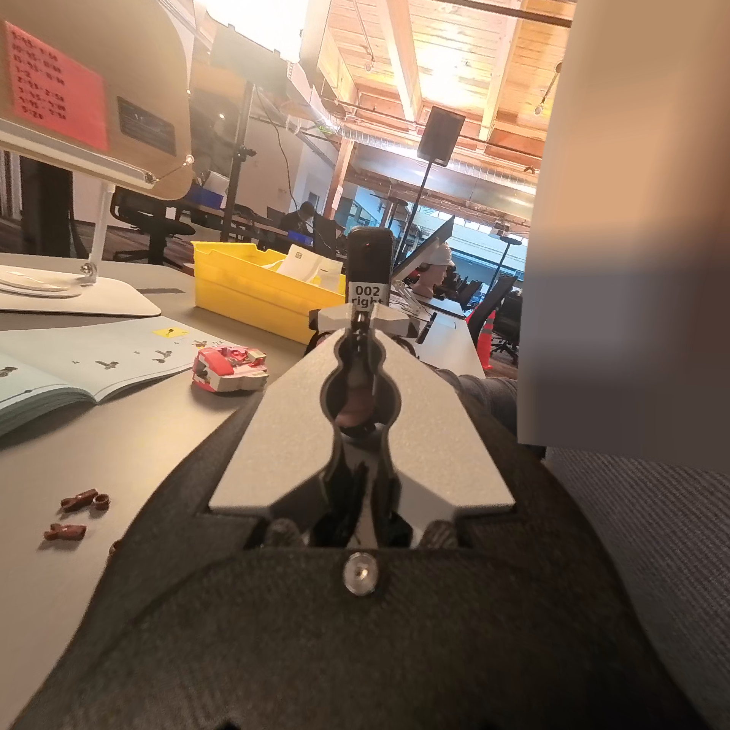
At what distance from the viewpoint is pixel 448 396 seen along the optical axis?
3.71 inches

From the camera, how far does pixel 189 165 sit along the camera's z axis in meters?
0.456

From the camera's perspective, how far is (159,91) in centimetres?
40.9

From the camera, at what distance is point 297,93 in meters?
4.429

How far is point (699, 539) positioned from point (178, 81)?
0.704 m

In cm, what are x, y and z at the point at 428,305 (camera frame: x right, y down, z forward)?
(37.6, -35.4, 180.9)

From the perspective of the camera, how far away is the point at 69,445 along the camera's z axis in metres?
0.191

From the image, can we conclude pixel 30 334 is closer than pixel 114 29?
Yes

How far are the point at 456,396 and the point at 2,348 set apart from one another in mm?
354

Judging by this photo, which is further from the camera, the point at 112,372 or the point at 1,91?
the point at 1,91

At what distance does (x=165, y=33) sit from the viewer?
1.331 ft

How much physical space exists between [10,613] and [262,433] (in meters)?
0.137

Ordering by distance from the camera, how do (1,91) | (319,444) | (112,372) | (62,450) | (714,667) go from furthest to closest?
(1,91), (112,372), (62,450), (714,667), (319,444)

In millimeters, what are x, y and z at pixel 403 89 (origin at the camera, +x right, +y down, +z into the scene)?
(541, -3832, 4255)

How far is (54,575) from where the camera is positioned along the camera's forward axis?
13.1 centimetres

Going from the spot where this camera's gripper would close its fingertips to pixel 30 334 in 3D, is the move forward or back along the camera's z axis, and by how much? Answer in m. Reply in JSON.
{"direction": "forward", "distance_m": 0.125}

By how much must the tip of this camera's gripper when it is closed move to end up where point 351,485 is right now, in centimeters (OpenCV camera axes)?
(-1.1, 11.0, 8.9)

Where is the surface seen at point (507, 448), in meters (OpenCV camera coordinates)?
(0.036, 0.021, 0.077)

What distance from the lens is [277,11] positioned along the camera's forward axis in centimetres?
65.1

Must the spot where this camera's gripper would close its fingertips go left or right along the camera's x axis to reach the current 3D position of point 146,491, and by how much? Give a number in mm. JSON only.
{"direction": "left", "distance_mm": 129}

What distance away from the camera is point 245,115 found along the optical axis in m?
0.793

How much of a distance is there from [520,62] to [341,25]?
2342 millimetres

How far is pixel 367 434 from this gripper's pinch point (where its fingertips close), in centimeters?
17.9

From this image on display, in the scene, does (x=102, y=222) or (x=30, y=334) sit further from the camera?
(x=102, y=222)

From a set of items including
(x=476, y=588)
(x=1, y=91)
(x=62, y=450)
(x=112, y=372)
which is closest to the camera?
(x=476, y=588)

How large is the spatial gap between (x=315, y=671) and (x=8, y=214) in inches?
201.81

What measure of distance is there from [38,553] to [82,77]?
48.1 centimetres
